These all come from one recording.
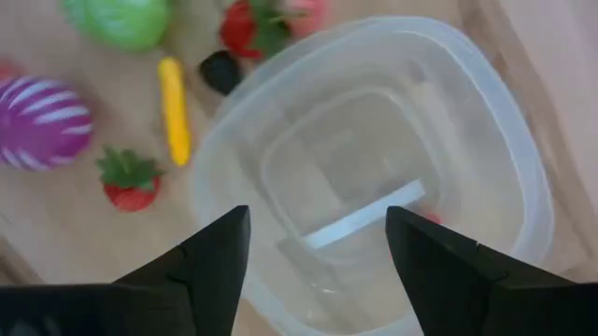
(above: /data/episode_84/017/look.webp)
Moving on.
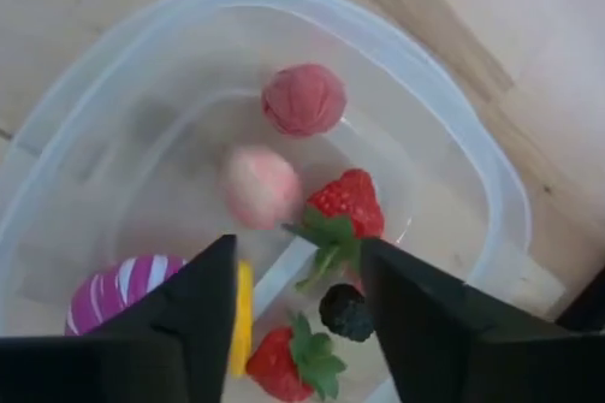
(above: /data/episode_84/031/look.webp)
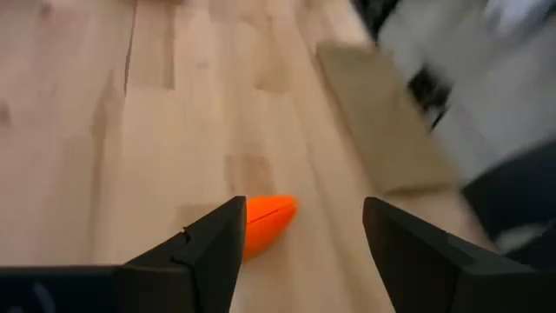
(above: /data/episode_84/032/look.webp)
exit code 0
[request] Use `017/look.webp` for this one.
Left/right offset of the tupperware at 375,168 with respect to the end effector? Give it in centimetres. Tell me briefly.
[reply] Close to 4.2 centimetres to the right.
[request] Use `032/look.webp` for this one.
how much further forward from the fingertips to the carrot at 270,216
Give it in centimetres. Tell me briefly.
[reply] 11.6 centimetres from the fingertips.
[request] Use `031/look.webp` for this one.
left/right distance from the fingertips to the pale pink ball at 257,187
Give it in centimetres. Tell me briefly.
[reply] 1.6 centimetres to the left or so.
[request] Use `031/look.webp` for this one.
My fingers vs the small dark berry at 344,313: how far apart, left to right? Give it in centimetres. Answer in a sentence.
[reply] It's 2.3 centimetres to the right.
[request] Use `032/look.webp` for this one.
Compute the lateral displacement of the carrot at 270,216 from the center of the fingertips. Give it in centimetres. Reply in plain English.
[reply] 1.9 centimetres to the left to line up with the carrot at 270,216.
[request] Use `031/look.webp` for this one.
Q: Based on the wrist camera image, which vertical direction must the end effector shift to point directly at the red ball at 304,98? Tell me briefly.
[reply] Should be up.
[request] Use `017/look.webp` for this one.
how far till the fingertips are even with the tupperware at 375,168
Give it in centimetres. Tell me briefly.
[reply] 9.8 centimetres along the approach axis.
